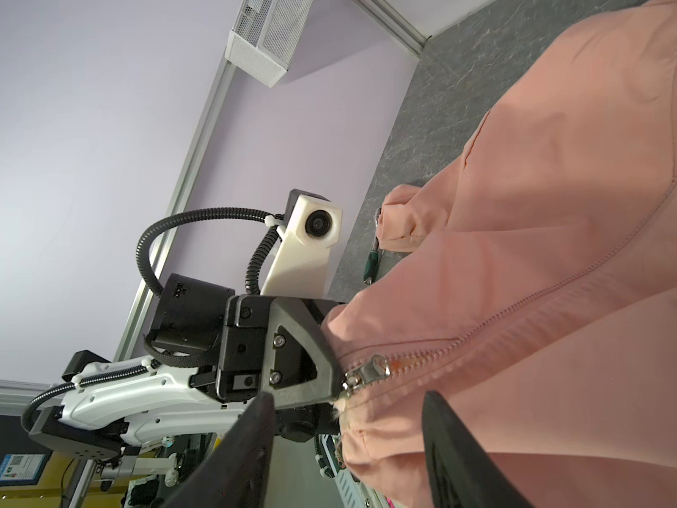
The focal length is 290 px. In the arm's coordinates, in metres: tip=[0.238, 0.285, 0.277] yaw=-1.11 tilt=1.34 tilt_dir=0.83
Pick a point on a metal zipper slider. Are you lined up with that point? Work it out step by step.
Metal zipper slider: pixel (365, 371)
Going straight down, the gripper lands at: (643, 445)
Gap right in the image ~ -0.026 m
Gap up in the image ~ 0.020 m
Image right, in the arm's axes = (cos(yaw), sin(yaw)) = (cos(-1.11), sin(-1.11)) = (0.445, -0.896)
Image up, in the arm's axes = (-sin(yaw), cos(yaw)) = (0.896, 0.445)
Move = gap right * image right + gap up * image up = -0.026 * (0.445, -0.896) + 0.020 * (0.896, 0.445) = (0.006, 0.032) m
Goal = tip + move = (0.238, 0.285) + (0.006, 0.032) = (0.244, 0.317) m
Distance to move = sqrt(0.006**2 + 0.032**2) = 0.033 m
Lined up (within 0.02 m)? 0.033 >= 0.02, so no
